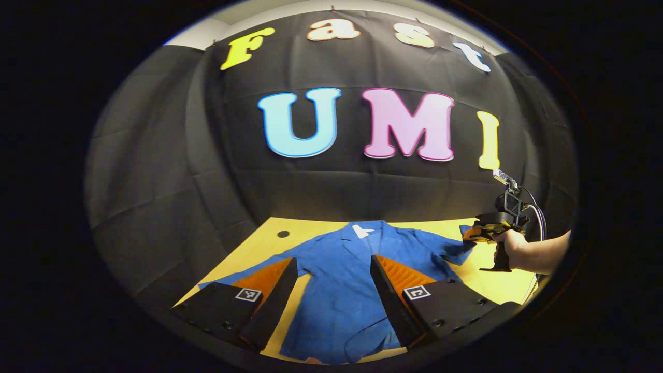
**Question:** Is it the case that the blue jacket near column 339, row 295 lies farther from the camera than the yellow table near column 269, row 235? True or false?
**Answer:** false

